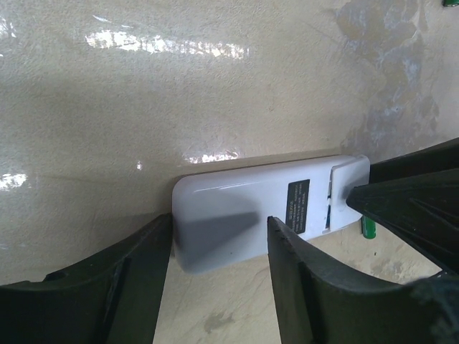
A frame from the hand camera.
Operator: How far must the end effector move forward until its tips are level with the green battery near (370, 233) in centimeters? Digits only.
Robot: 4
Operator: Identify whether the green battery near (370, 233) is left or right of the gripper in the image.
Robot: right
